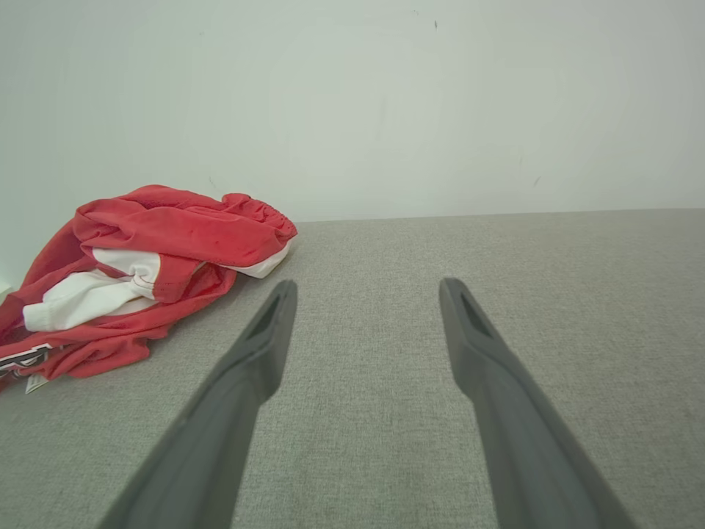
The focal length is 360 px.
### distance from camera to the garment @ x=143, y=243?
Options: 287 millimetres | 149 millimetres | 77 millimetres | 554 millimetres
287 millimetres

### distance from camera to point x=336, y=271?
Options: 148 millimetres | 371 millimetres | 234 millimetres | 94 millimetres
371 millimetres

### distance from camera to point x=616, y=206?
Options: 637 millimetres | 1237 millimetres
637 millimetres

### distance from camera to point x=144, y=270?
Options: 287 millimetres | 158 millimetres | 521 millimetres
287 millimetres

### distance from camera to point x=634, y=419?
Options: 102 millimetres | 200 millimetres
200 millimetres

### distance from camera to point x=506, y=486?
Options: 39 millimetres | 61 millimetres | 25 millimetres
61 millimetres

